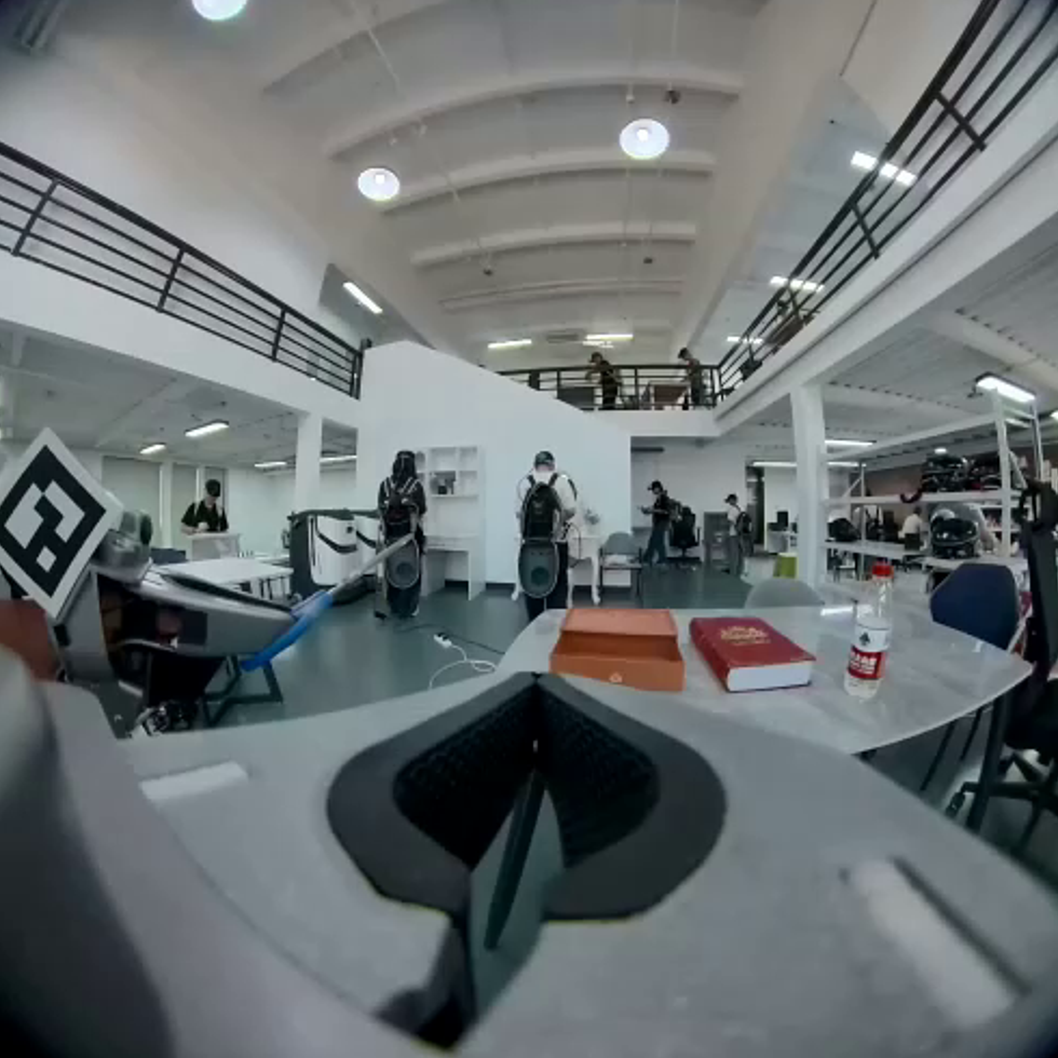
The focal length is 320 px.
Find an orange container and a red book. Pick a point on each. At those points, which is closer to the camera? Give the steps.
Orange container: at (618, 646), depth ≈ 63.0 cm
Red book: at (748, 655), depth ≈ 51.3 cm
Comparison: 51.3 < 63.0
Closer to the camera: red book
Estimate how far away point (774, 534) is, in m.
4.722
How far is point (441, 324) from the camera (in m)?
6.091
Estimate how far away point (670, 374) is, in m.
5.181
